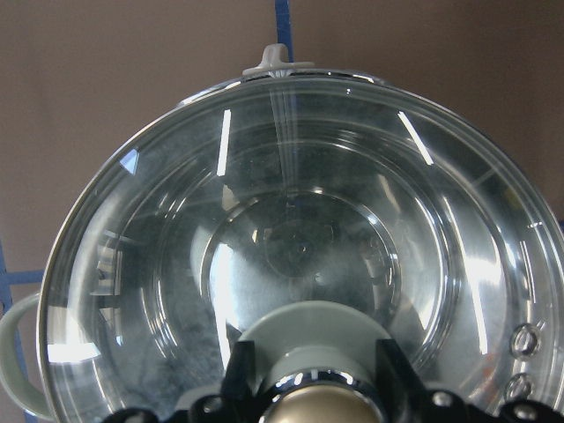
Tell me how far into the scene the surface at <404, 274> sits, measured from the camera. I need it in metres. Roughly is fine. 0.27 m.
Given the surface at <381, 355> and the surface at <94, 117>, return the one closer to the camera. The surface at <381, 355>.
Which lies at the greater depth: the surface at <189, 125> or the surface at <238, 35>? The surface at <238, 35>.
